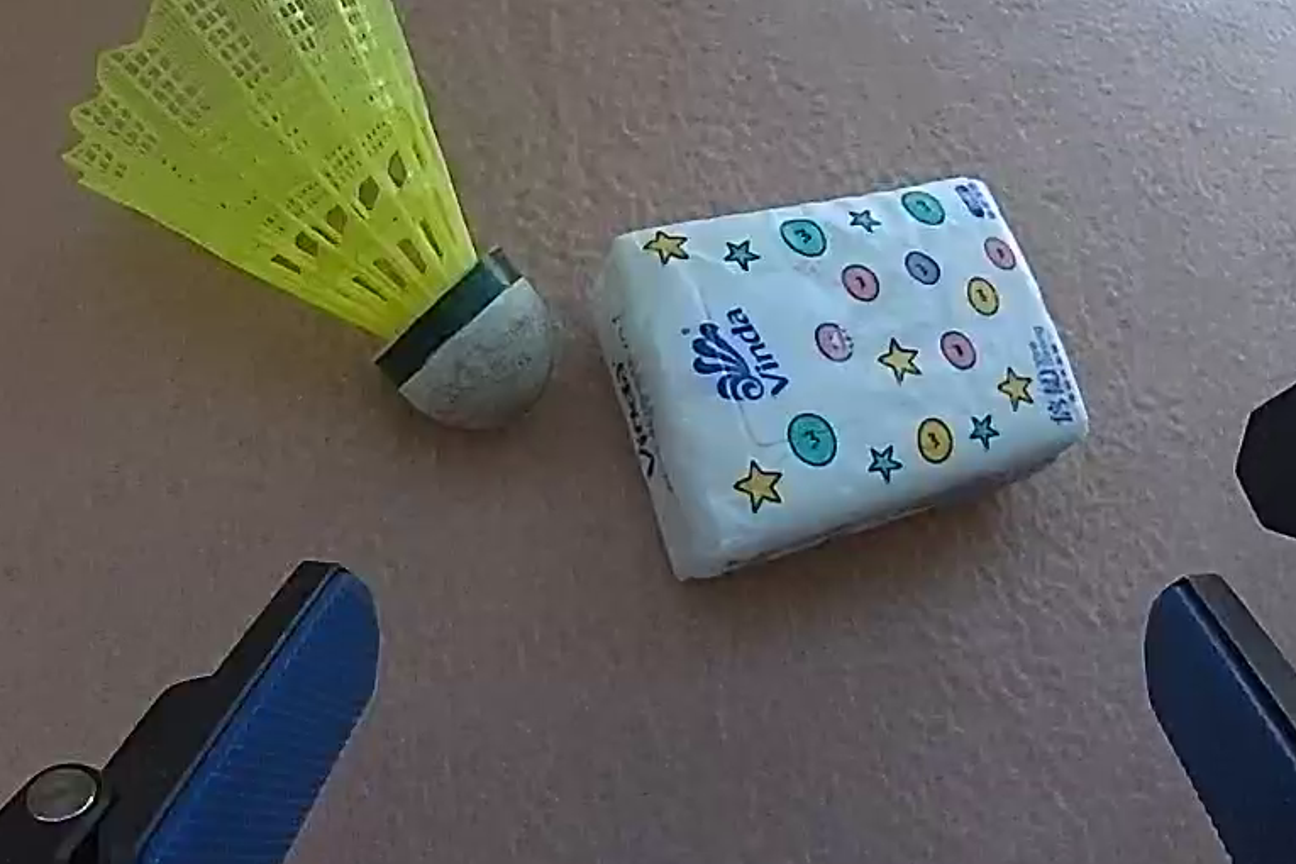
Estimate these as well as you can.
need width of the patterned tissue pack at 820,366
Report lengths in cm. Approx. 5.3 centimetres
i need the depth for the yellow shuttlecock at 265,122
Report lengths in cm. Approx. 13.4 centimetres
Camera-to-patterned tissue pack at 820,366 range (cm)? Approx. 16.1 centimetres
